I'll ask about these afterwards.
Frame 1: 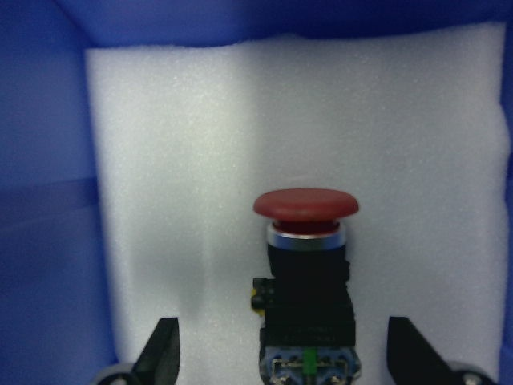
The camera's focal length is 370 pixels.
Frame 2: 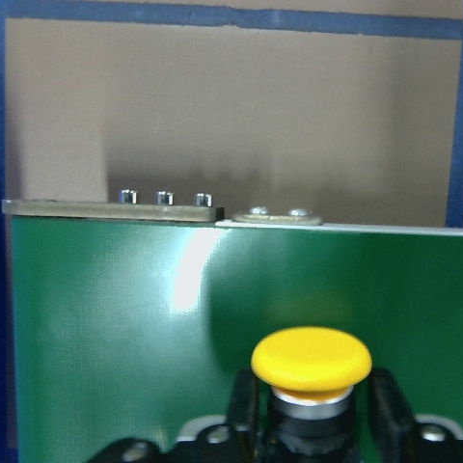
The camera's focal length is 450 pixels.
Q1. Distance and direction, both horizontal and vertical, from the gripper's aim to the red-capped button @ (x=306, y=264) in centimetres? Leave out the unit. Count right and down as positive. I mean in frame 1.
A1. (+0.5, -3.6)

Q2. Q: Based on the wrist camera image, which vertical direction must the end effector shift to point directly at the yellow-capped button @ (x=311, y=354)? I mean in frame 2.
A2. up

